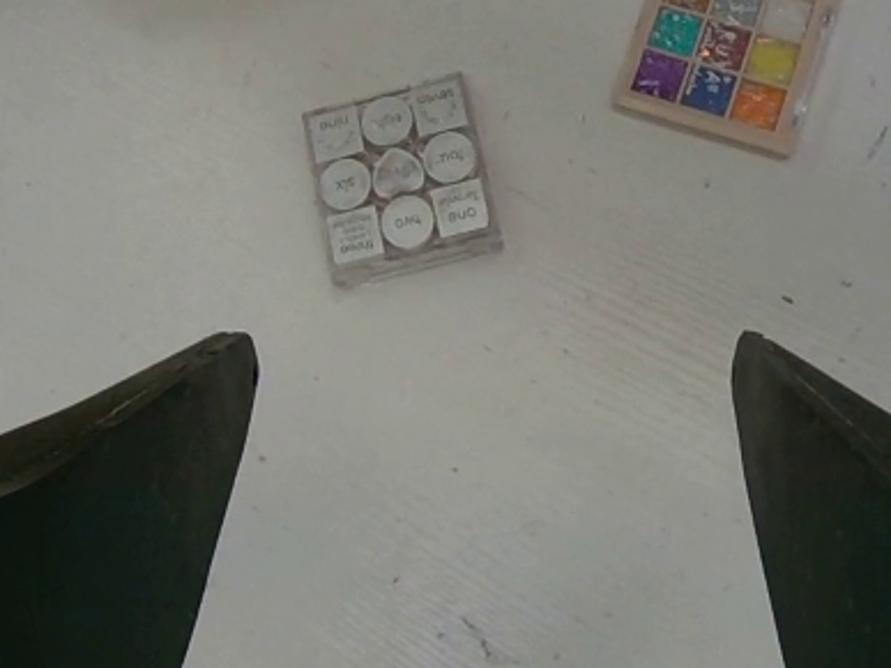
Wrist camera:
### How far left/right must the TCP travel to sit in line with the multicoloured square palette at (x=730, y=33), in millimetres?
Right by 82 millimetres

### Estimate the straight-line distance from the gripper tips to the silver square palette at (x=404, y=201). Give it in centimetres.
Roughly 19.7 centimetres

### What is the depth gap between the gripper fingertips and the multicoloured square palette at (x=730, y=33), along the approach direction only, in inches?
Roughly 8.0 inches

